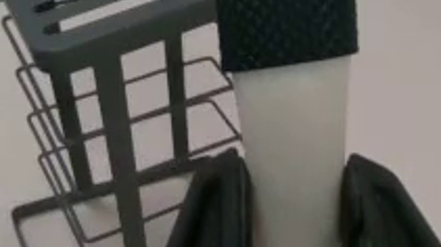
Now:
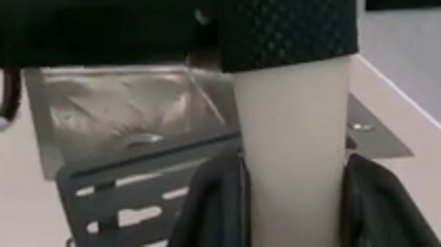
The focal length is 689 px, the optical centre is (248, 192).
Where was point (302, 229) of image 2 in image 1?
moved
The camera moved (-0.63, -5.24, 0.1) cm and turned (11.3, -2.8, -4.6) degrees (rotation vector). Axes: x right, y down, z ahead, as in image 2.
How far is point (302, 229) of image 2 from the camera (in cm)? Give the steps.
In image 1: it moved, so can't triangulate
Depth ≈ 11.5 cm
